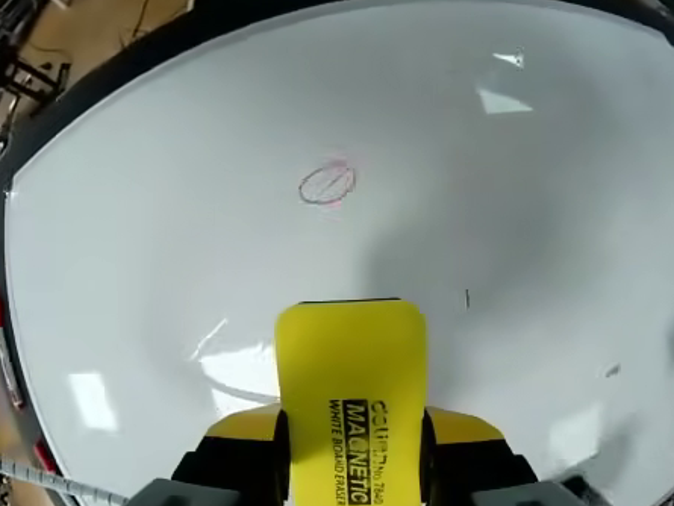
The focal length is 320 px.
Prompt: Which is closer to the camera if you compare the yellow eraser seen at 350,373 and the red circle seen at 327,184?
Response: Going with the yellow eraser.

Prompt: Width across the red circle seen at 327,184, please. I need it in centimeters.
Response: I'd put it at 3.4 centimeters.

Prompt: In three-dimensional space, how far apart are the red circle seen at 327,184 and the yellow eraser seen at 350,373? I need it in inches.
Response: Straight line: 4.9 inches.

